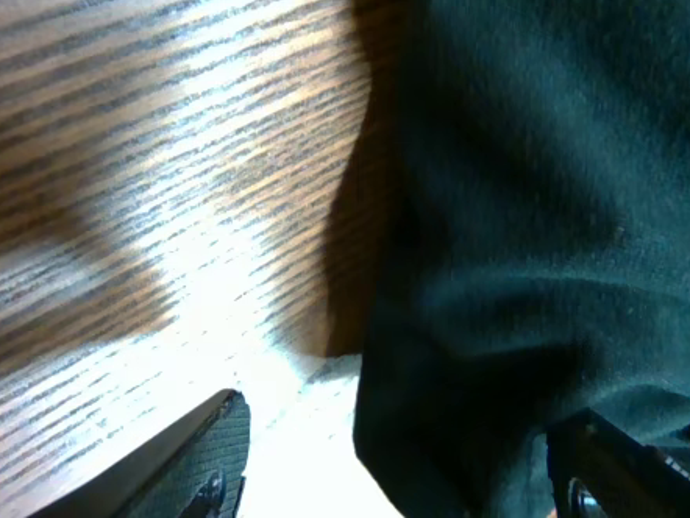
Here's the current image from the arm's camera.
Input: The gripper should point straight at the black cloth seen at [562, 239]. How far must it move in each in-plane direction, in cm?
Output: right 3.4 and up 2.6
Input: What is the remaining forward travel for the fingers to reach the black cloth seen at [562, 239], in cm? Number only.
Output: 2.3
